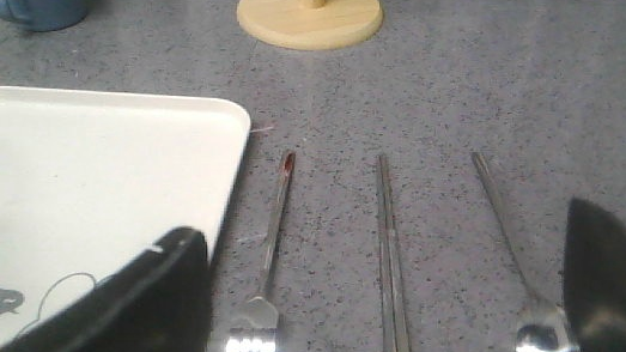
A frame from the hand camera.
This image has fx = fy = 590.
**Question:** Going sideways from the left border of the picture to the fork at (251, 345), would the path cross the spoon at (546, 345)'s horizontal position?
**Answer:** No

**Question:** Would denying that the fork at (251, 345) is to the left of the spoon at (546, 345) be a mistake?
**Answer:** Yes

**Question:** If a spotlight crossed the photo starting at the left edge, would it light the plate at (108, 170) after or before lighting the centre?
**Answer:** Before

